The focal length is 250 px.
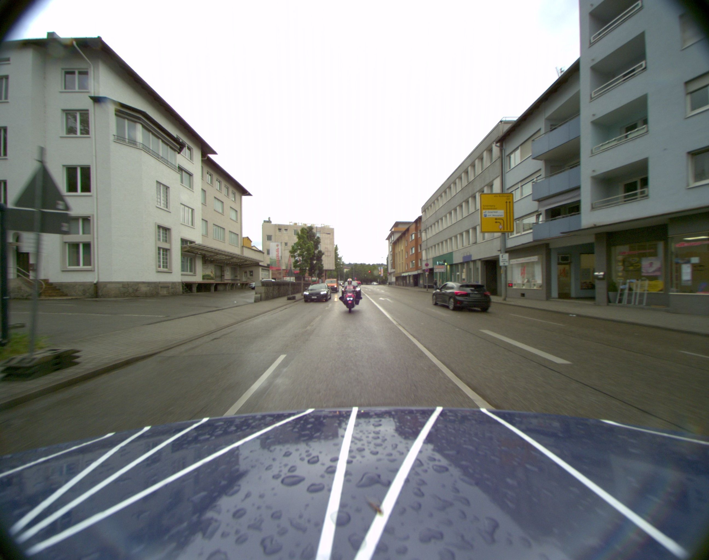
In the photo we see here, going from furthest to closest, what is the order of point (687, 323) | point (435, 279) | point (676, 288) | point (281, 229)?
point (281, 229)
point (435, 279)
point (676, 288)
point (687, 323)

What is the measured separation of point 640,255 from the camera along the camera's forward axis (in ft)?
45.0

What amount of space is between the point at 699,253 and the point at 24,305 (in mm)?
23338

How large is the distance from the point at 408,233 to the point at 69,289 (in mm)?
51967

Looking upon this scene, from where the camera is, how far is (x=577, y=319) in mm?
10520

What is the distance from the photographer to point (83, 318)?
32.4ft

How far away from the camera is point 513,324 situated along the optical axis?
10.5 m

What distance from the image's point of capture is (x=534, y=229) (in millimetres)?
16237

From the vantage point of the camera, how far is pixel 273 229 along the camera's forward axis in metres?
59.8

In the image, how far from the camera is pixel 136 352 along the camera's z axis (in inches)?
243

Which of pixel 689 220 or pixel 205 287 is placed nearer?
pixel 689 220

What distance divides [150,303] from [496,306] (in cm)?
2011

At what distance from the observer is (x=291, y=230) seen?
6110cm

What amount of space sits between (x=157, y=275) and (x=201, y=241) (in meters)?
10.5

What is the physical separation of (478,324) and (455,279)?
937 inches

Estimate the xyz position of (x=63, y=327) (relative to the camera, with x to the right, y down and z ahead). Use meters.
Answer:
(-9.52, 1.47, 8.10)

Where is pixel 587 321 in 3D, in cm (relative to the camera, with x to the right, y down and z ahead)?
(948, 157, 1018)

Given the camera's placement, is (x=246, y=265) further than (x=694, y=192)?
Yes

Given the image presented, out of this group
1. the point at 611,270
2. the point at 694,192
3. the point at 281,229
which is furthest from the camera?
the point at 281,229

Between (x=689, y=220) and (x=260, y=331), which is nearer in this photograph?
(x=260, y=331)

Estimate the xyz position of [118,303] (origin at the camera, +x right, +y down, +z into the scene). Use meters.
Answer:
(-15.13, 1.30, 15.85)

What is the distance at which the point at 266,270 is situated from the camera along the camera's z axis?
47.6 meters

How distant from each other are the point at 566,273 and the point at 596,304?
13.3ft
